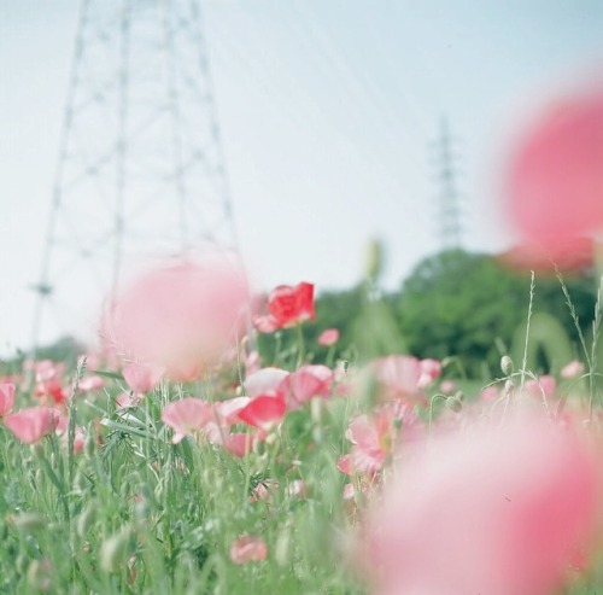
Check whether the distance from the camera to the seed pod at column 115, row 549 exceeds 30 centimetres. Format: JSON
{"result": true}
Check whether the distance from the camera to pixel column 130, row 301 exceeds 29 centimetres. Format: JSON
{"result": true}
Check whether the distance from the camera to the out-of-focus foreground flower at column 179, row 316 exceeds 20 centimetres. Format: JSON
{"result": true}
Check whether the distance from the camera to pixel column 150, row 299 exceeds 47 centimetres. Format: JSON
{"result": true}
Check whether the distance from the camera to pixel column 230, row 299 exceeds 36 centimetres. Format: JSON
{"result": true}
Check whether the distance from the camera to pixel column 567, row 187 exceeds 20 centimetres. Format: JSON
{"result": true}
